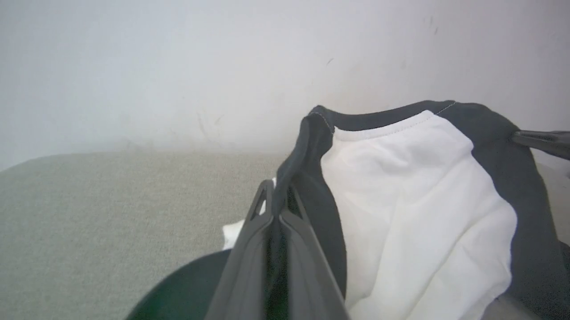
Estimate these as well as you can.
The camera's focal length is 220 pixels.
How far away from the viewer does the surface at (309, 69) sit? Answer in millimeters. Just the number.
398
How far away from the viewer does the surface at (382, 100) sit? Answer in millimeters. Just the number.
457
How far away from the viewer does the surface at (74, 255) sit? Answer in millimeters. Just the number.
199
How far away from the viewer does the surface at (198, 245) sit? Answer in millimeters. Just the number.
218
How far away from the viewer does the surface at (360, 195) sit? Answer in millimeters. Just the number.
180
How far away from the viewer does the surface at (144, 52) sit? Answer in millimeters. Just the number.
352
